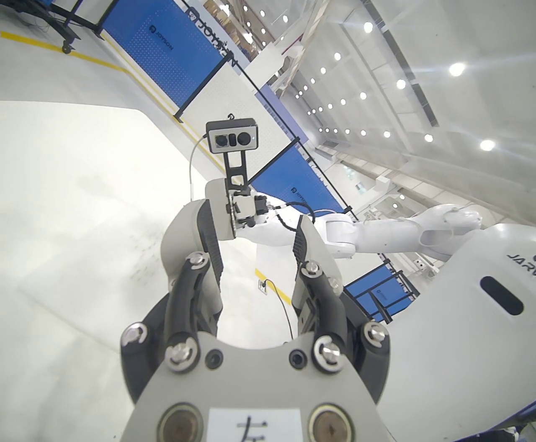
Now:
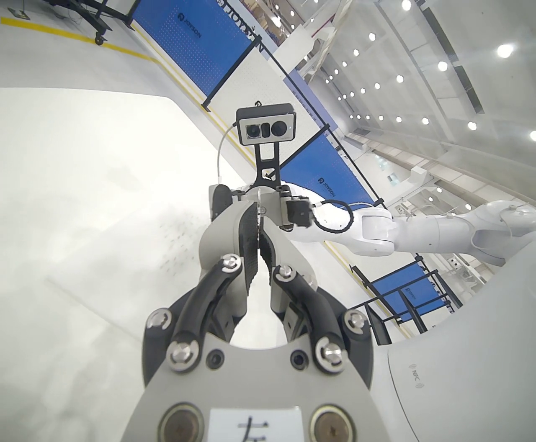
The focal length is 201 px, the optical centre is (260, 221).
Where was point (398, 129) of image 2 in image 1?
[363, 142]
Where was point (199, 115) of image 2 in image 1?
[171, 126]
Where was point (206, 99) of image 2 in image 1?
[178, 110]
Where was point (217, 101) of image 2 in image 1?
[190, 113]
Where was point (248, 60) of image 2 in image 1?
[220, 75]
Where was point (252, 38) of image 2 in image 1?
[224, 53]
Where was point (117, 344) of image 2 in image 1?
[89, 351]
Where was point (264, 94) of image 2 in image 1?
[236, 107]
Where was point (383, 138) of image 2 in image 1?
[350, 150]
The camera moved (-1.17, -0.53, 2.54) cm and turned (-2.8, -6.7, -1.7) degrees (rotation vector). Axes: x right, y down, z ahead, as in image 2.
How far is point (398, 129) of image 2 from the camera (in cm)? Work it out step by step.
Same point in image 1: (363, 142)
Lens distortion: small
Without the rotation = (363, 142) rotated by (2.8, 6.7, 1.7) degrees = (400, 128)
Disparity in x = 400 - 398 = 2 px, too small to triangulate
Estimated depth ≈ 641.9 cm
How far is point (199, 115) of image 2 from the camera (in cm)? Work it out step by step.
Same point in image 1: (171, 126)
Lens distortion: small
Without the rotation = (171, 126) rotated by (2.8, 6.7, 1.7) degrees = (199, 116)
Disparity in y = 116 - 115 = 1 px, too small to triangulate
Estimated depth ≈ 253.4 cm
